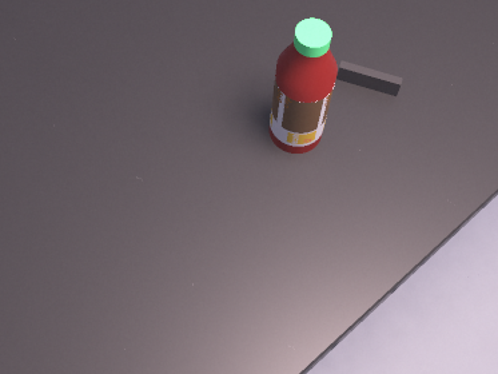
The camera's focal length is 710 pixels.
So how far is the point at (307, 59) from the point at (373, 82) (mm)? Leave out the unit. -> 164
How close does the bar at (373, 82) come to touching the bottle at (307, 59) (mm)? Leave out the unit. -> 51
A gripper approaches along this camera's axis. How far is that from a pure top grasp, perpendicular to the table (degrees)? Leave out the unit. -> 26
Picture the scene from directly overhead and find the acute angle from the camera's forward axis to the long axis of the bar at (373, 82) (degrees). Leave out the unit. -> 77
